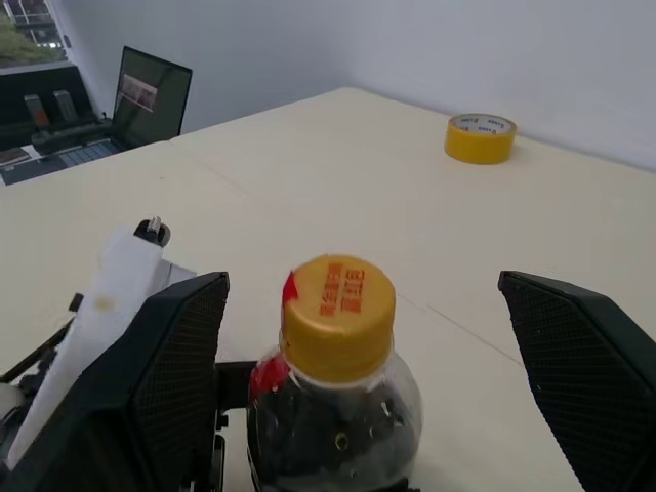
pixel of the yellow cap: <338, 315>
bottle position in the image: <334, 409>
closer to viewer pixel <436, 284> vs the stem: no stem visible
